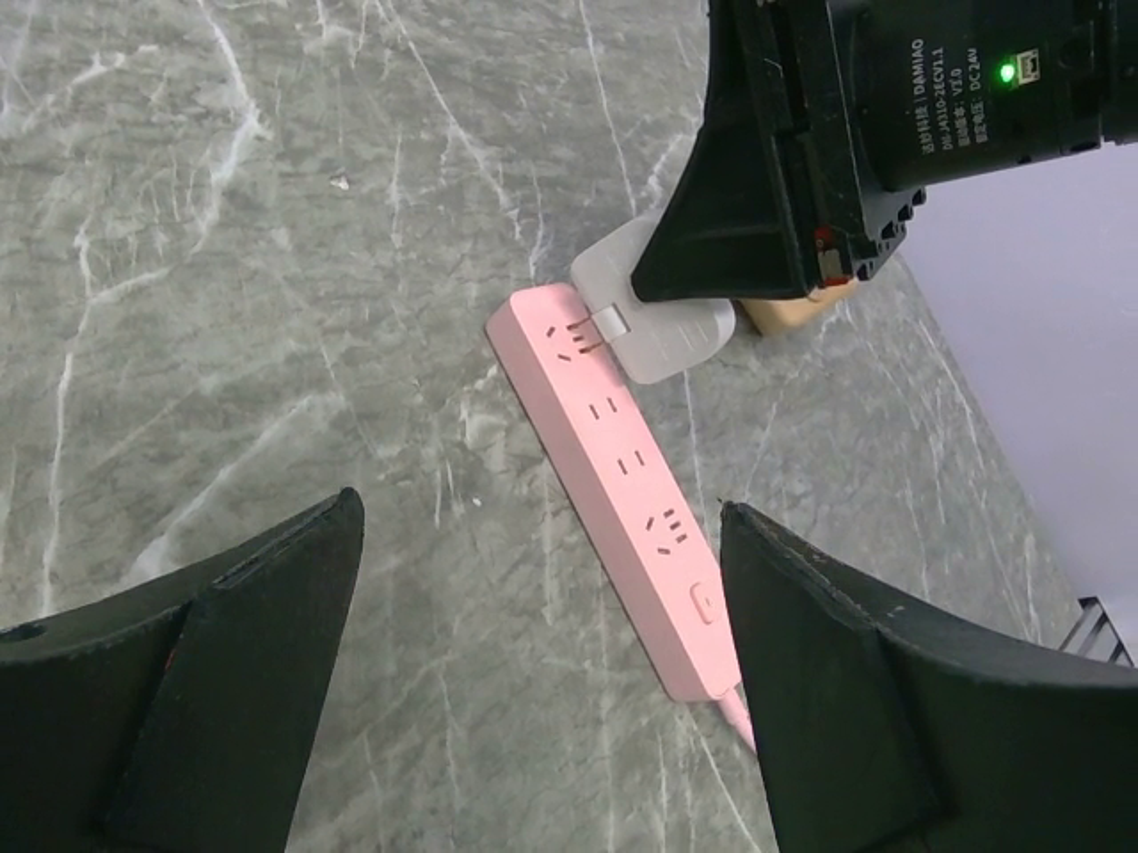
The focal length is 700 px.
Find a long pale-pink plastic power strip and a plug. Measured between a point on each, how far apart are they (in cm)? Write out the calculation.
Long pale-pink plastic power strip: at (614, 471), depth ≈ 31.0 cm
Plug: at (662, 338), depth ≈ 29.4 cm
Gap in the image plane ≈ 6.0 cm
Depth gap = 31.0 - 29.4 = 1.6 cm
Distance = √(gap in the image plane² + depth gap²) = √(6.0² + 1.6²) = 6.2 cm
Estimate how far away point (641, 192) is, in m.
0.461
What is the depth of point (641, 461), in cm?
32.2
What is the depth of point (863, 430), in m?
0.519
